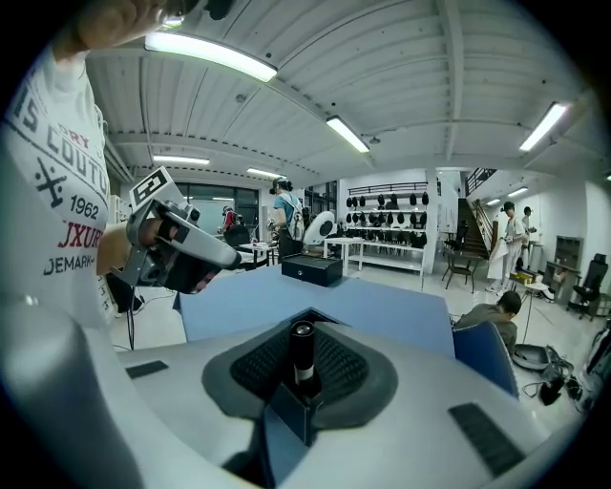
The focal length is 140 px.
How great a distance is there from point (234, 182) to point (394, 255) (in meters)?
5.409

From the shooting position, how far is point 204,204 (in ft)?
12.994

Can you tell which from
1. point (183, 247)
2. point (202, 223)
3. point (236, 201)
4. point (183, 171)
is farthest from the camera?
point (236, 201)

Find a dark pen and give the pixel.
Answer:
(303, 354)

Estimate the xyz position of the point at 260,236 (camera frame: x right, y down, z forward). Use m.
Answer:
(-1.628, -0.397, 5.035)

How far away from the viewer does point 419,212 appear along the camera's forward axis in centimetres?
255.5

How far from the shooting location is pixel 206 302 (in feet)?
1.249

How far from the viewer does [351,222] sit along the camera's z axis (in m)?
3.705

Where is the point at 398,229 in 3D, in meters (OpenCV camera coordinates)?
(2.085, -0.399, 2.895)

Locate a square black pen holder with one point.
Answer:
(288, 410)

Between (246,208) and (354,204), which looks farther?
(246,208)

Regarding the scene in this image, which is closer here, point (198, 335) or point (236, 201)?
point (198, 335)

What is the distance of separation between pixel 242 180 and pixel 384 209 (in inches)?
170.85

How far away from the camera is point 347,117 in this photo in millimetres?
1846

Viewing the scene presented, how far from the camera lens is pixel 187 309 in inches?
12.70

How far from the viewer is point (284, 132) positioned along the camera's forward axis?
88.80 inches

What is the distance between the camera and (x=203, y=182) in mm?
3760

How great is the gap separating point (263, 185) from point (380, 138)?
3.873m

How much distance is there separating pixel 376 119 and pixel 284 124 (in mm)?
1569
